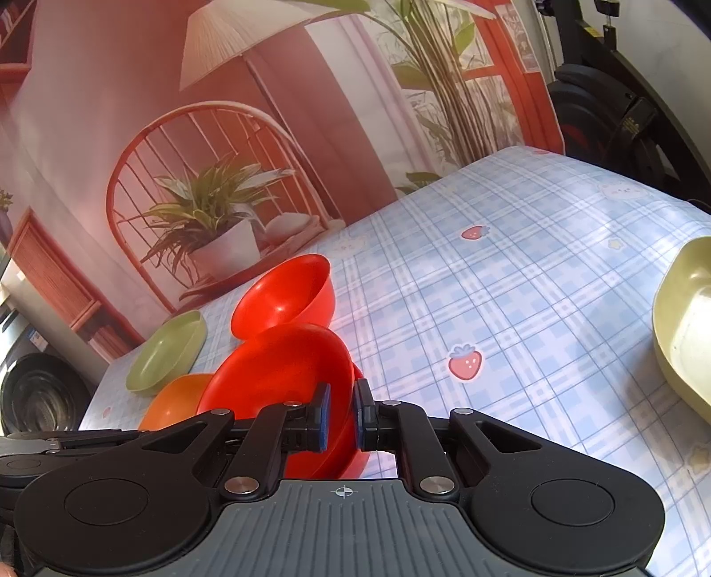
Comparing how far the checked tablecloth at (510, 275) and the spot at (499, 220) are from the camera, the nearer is the checked tablecloth at (510, 275).
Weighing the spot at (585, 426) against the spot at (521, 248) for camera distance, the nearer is the spot at (585, 426).
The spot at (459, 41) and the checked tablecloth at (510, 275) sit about 46.1 centimetres from each other.
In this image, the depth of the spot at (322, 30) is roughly 38.8 centimetres.
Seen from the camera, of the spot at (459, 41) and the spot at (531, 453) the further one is the spot at (459, 41).
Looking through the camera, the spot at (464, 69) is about 43.7 centimetres away.
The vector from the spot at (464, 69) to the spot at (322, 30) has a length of 25.0 centimetres.
